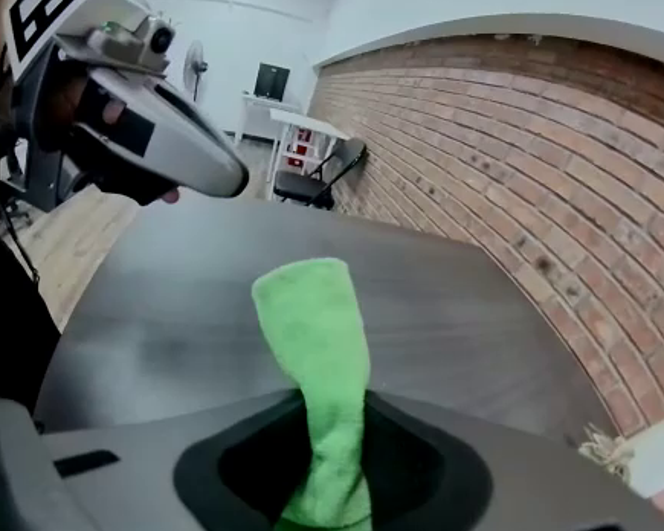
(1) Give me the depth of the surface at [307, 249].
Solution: 0.325 meters
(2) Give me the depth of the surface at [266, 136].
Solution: 3.406 meters
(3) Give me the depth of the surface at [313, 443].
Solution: 0.084 meters
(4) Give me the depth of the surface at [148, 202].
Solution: 0.143 meters
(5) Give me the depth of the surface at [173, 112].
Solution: 0.094 meters
